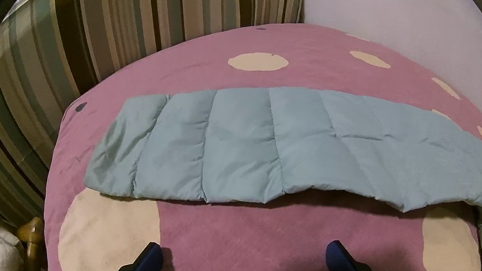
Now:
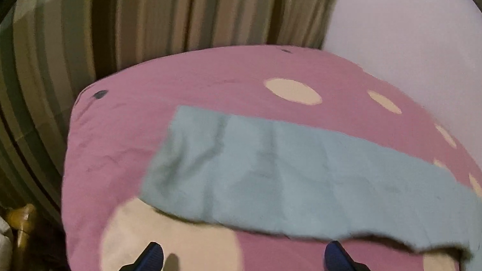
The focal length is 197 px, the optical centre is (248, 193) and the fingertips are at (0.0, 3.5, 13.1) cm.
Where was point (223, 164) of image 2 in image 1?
[152, 140]
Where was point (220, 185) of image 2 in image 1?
[145, 161]
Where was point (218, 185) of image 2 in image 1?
[144, 161]
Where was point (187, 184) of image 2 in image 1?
[120, 165]
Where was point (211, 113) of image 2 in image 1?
[153, 98]
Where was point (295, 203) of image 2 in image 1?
[220, 166]
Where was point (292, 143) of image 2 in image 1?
[231, 105]
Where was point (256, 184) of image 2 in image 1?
[180, 153]
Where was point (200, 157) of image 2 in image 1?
[136, 138]
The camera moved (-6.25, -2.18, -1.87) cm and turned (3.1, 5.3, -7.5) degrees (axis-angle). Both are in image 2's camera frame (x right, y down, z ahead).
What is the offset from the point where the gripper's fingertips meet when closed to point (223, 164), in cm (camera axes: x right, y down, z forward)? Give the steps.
In image 1: (152, 140)
Lens distortion: too large to triangulate
Estimated depth ≈ 15.2 cm
Right of the camera = (x - centre x) × depth / focal length = (223 - 248) × 15.2 / 197 = -1.9 cm
Down from the camera = (y - centre y) × depth / focal length = (164 - 193) × 15.2 / 197 = -2.2 cm
Offset = (right, down, depth) - fingertips = (-1.9, -2.2, 15.2) - (0.0, 3.5, 13.1) = (-1.9, -5.7, 2.1) cm
Would closing now pinch that exact spot? no
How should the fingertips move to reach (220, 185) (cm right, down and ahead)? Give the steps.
In image 1: (145, 161)
Lens distortion: too large to triangulate
Estimated depth ≈ 14.1 cm
Right of the camera = (x - centre x) × depth / focal length = (220 - 248) × 14.1 / 197 = -2.0 cm
Down from the camera = (y - centre y) × depth / focal length = (185 - 193) × 14.1 / 197 = -0.6 cm
Offset = (right, down, depth) - fingertips = (-2.0, -0.6, 14.1) - (0.0, 3.5, 13.1) = (-2.0, -4.1, 1.0) cm
Would closing now pinch that exact spot? no
